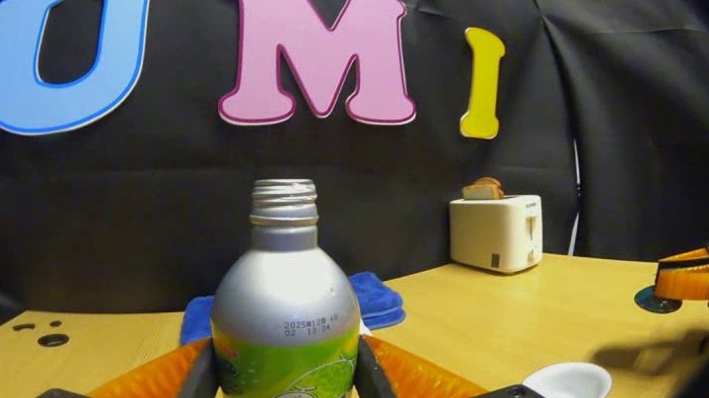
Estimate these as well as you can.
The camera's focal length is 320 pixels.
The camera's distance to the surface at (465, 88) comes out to 23 inches.
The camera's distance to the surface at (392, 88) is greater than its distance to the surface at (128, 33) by 8 inches.
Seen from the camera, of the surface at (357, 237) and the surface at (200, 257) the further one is the surface at (357, 237).
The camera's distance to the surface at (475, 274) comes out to 23 inches.
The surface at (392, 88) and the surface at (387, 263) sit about 13 inches from each other.
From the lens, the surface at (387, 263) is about 22 inches away.
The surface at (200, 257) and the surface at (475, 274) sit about 19 inches from each other.
